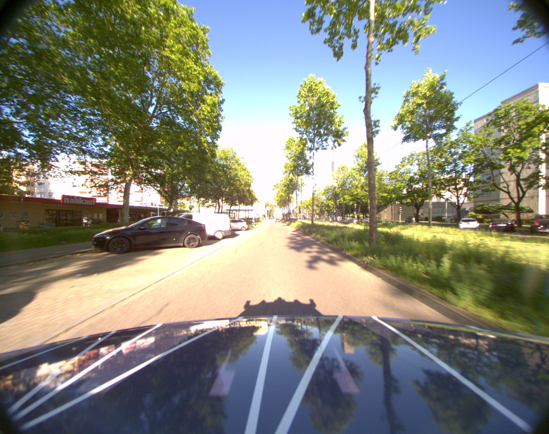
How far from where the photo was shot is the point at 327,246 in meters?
9.81

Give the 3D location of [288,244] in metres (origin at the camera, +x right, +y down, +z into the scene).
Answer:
(0.79, 1.56, 11.97)

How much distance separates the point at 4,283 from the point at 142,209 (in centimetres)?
4494

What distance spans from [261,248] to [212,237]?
4.56 meters

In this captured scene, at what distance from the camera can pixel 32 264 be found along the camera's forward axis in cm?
638

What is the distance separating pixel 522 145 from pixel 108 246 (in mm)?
33451

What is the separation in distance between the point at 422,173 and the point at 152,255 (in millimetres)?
40469

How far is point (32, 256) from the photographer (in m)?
7.38

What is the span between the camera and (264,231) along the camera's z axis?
2411cm

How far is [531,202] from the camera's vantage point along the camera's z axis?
95.4 feet

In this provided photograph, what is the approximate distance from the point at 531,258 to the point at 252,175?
4853 cm

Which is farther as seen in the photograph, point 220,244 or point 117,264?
point 220,244

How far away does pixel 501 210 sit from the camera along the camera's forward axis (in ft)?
98.3

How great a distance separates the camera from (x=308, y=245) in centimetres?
1134

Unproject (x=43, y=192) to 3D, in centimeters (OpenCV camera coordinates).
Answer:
(-6643, -766, 5520)

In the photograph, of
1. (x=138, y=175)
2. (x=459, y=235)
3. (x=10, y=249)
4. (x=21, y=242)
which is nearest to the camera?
(x=10, y=249)

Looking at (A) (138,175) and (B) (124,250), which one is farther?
(A) (138,175)

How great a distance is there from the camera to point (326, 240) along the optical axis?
11.1 m

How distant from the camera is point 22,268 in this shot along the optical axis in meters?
6.03

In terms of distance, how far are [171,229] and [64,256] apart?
3.87 metres

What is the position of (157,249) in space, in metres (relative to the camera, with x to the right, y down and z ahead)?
(-5.42, 1.40, 8.87)

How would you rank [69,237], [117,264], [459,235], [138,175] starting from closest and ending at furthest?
[117,264]
[69,237]
[459,235]
[138,175]

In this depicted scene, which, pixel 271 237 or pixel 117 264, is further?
pixel 271 237
